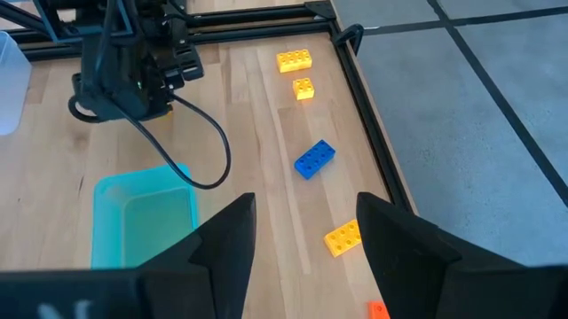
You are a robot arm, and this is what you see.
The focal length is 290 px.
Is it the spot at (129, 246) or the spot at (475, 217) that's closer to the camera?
The spot at (129, 246) is closer to the camera.
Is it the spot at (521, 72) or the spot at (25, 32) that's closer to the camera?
The spot at (25, 32) is closer to the camera.
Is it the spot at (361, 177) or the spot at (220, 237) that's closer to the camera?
The spot at (220, 237) is closer to the camera.
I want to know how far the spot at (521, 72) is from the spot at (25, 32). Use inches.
Looks like 88.8 inches.
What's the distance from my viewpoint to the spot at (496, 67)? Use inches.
67.0 inches or so.
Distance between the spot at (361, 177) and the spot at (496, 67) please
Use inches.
Best guess: 70.2 inches.
